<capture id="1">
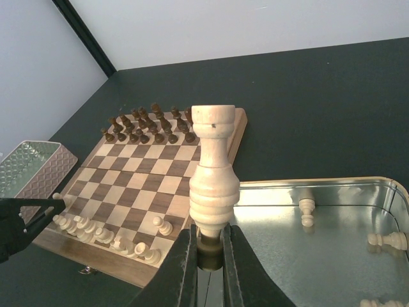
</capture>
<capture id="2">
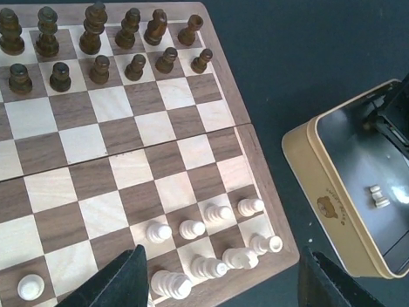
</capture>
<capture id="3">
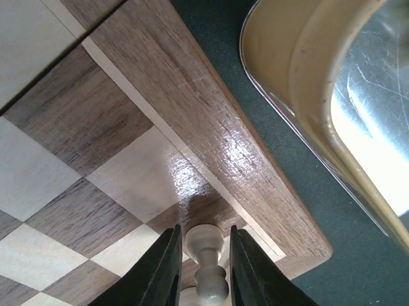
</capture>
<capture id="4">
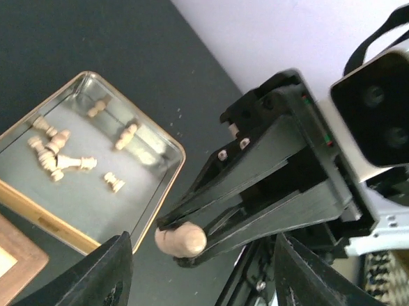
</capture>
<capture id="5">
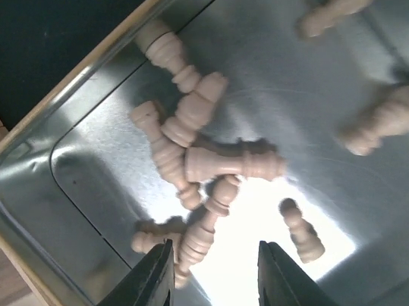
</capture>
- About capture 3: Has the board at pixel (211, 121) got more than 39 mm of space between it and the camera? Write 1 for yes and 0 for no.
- 1
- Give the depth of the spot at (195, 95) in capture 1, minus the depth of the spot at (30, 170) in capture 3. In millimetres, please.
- 455 mm.
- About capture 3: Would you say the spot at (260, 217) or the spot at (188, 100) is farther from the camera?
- The spot at (260, 217).
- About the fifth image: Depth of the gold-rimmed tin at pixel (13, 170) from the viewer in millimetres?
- 132 mm.
